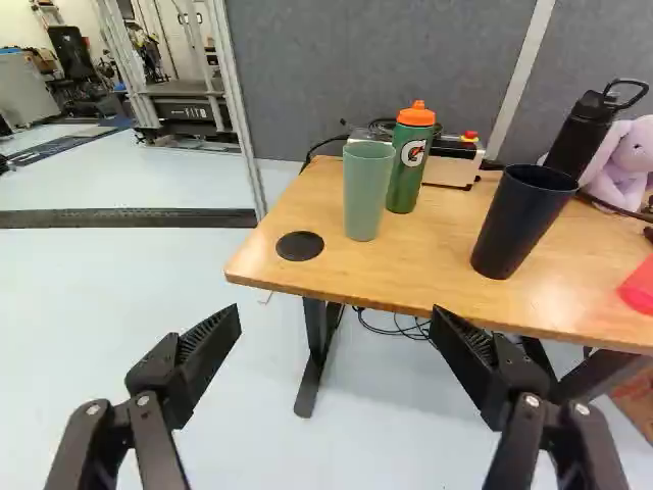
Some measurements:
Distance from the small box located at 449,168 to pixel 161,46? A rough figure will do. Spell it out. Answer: seven hundred ninety-seven centimetres
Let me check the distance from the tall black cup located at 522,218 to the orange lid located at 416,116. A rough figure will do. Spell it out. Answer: twenty-five centimetres
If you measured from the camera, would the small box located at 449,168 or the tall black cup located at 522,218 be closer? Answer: the tall black cup
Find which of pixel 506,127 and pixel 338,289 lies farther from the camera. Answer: pixel 506,127
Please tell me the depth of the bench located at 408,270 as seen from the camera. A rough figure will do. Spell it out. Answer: forty-two centimetres
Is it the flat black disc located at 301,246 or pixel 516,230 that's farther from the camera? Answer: the flat black disc located at 301,246
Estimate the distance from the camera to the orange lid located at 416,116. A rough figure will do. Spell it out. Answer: forty-four centimetres
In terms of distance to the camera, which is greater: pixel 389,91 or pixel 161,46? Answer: pixel 161,46
